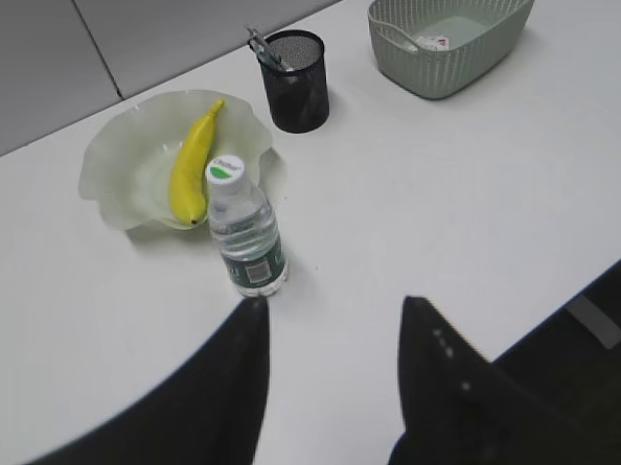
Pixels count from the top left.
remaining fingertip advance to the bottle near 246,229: 28 centimetres.
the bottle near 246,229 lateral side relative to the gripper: Left.
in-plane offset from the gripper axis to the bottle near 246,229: 7 centimetres to the left, 11 centimetres down.
